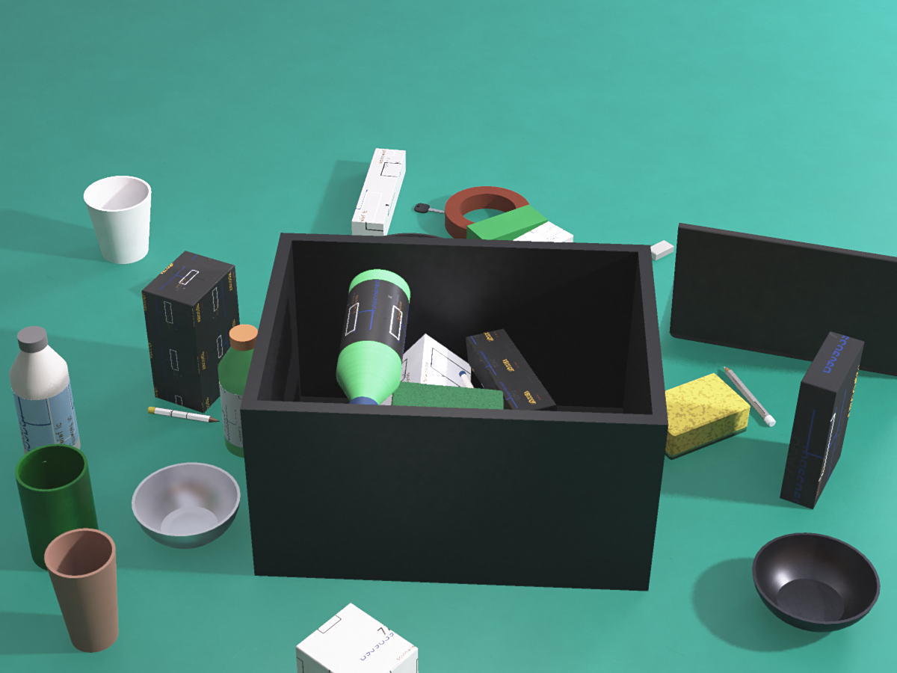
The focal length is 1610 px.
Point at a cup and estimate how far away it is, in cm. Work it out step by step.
Position in the image: (88, 591)
Edge pixels: (79, 529), (83, 651)
Size in the image = √((83 - 79)² + (651 - 529)²) = 122 px
Physical size ≈ 12.1 cm
Distance from the camera = focal length × physical size / size in the image = 1610 × 12.1 / 122 = 159.7 cm
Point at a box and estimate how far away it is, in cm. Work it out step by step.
Position in the image: (190, 328)
Edge pixels: (185, 250), (199, 411)
Size in the image = √((199 - 185)² + (411 - 250)²) = 162 px
Physical size ≈ 18.4 cm
Distance from the camera = focal length × physical size / size in the image = 1610 × 18.4 / 162 = 182.9 cm
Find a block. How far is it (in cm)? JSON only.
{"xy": [661, 250], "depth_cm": 210.1}
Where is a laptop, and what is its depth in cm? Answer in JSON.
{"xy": [783, 295], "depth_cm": 185.9}
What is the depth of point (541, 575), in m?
1.622
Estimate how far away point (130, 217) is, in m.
2.033
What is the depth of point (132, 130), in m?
2.356
